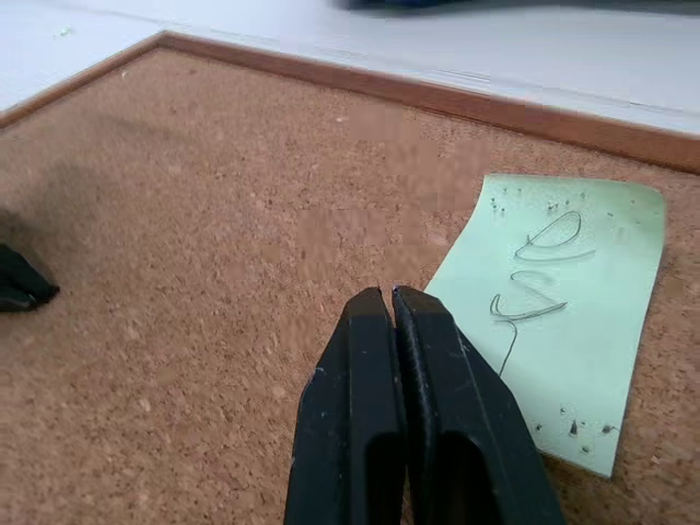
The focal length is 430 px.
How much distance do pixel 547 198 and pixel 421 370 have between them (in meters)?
0.094

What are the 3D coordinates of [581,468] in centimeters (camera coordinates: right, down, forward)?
(4.8, 4.2, 8.7)

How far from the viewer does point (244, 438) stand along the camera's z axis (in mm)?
102

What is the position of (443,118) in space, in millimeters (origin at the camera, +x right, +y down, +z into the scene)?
(41, -60, 178)

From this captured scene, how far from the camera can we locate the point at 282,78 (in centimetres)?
22.8

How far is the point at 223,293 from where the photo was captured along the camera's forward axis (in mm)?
133

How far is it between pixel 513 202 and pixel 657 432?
0.075 meters

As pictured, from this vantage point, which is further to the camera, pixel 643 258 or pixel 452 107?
pixel 452 107

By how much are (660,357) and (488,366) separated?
0.055 meters

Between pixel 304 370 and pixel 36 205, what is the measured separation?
0.153 meters

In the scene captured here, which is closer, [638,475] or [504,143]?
[638,475]

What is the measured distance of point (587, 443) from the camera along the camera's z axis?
0.293 feet

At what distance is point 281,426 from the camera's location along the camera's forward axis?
0.337 ft

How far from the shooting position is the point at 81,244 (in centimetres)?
16.0

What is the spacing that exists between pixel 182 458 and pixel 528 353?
8.7cm

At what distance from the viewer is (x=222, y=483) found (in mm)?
96

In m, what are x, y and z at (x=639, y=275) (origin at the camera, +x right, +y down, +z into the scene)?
(0.078, 0.003, 0.113)

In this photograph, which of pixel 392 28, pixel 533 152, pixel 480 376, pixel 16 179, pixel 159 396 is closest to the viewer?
pixel 480 376

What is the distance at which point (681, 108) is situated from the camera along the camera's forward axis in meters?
0.180

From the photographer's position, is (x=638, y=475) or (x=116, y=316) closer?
(x=638, y=475)

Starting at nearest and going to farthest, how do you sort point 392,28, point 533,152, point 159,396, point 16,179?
point 159,396 → point 533,152 → point 16,179 → point 392,28

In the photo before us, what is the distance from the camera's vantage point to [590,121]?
15.8 centimetres

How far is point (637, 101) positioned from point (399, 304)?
176 mm
